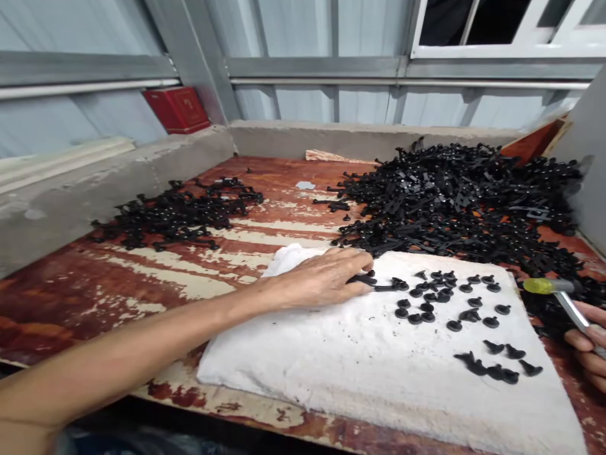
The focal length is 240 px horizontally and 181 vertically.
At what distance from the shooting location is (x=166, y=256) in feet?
1.45

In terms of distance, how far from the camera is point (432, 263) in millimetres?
326

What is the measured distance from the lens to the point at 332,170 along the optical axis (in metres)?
0.72

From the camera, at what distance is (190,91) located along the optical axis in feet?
2.55

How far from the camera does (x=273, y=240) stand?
1.483ft

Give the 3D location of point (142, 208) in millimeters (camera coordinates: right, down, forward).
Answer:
(-306, -44, 519)

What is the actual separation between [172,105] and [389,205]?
26.63 inches

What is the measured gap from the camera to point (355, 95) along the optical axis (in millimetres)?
769

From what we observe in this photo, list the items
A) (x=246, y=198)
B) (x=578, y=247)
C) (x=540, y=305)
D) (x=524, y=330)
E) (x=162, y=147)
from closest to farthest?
(x=524, y=330) < (x=540, y=305) < (x=578, y=247) < (x=246, y=198) < (x=162, y=147)

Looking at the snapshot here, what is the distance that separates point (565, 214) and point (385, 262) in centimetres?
41.1

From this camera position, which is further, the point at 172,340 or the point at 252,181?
the point at 252,181

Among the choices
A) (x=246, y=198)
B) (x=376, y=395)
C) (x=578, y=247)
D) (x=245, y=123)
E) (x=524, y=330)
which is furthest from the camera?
(x=245, y=123)

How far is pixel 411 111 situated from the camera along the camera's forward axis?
74.6 cm

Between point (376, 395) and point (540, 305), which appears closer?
point (376, 395)

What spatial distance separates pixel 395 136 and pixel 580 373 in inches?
29.31

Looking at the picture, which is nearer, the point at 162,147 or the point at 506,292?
the point at 506,292

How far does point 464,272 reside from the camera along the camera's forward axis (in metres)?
0.30

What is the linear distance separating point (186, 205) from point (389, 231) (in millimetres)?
414

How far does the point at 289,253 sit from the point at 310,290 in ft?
0.55

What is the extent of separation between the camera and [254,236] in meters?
0.47

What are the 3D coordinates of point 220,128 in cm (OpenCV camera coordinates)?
(-25.5, -41.4, 84.8)

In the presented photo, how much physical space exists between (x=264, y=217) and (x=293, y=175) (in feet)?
0.83

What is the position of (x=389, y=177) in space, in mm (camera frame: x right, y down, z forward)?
(207, -156, 559)
